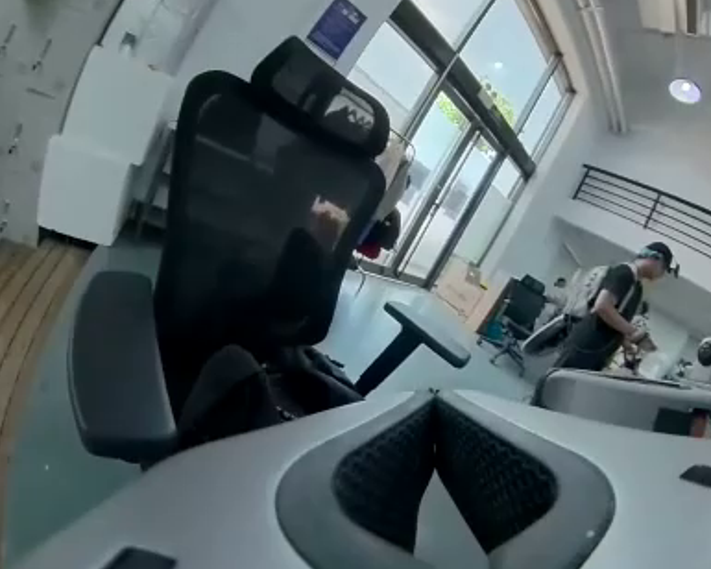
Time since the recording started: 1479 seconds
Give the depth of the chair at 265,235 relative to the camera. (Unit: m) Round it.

0.6

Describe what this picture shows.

A tilted view of a bright, high-ceilinged workspace, with a black mesh chair close by, tall windows behind it, and a person in a cap standing on the right.

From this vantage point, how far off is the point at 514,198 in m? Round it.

4.0

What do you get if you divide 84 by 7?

Dividing 84 by 7 gives 12.

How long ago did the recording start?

The recording started 1479 seconds ago.

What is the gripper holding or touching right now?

Nothing.

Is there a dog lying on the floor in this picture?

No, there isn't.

